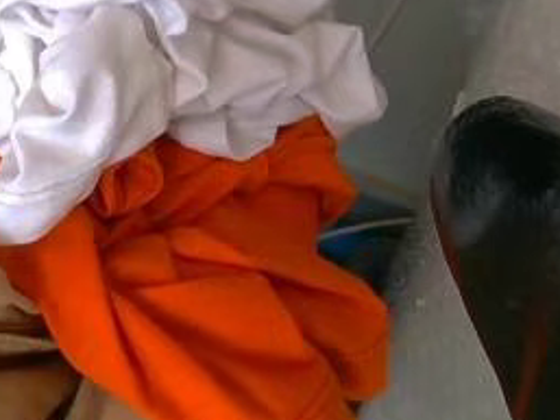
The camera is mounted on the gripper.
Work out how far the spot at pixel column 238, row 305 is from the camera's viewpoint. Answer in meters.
Roughly 0.274 meters from the viewpoint.

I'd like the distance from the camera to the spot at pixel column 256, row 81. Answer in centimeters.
The camera is 31.4 centimeters from the spot at pixel column 256, row 81.

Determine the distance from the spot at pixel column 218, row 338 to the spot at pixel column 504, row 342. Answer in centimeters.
approx 18.4 centimeters

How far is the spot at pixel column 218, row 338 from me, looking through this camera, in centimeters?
I'd estimate 27.1 centimeters.

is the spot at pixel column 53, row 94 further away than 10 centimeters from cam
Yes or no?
yes

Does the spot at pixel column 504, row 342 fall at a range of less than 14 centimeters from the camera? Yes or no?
yes

